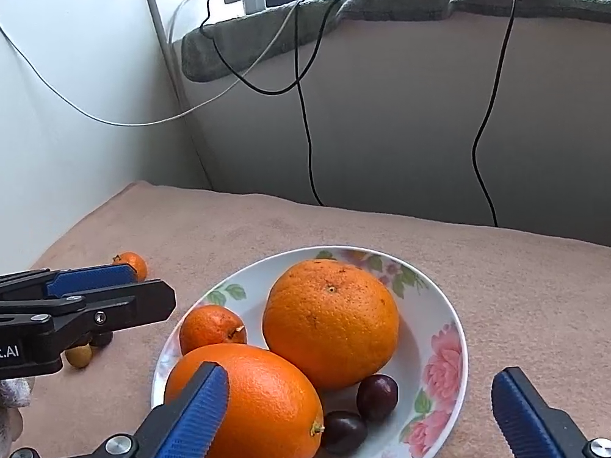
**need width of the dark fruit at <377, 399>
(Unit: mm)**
20 millimetres.

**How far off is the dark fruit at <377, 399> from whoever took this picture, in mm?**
177 millimetres.

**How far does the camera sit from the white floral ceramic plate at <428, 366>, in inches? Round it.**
7 inches.

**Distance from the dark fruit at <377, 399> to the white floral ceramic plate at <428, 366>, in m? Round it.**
0.03 metres.

